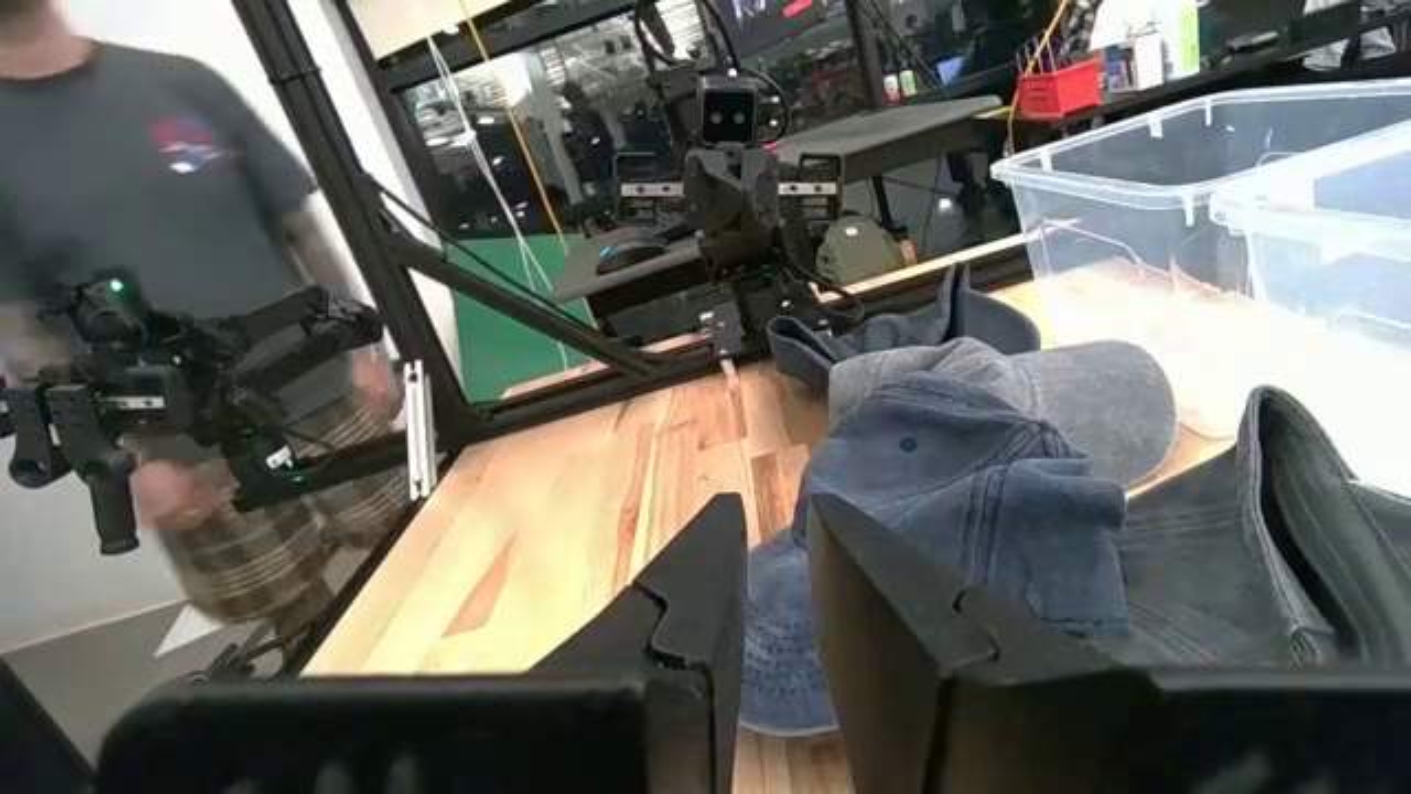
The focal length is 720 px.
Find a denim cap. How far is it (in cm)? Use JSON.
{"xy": [1090, 387], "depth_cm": 41.0}
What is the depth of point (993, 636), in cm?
6.3
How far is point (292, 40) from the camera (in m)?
0.66
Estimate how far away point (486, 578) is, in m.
0.51
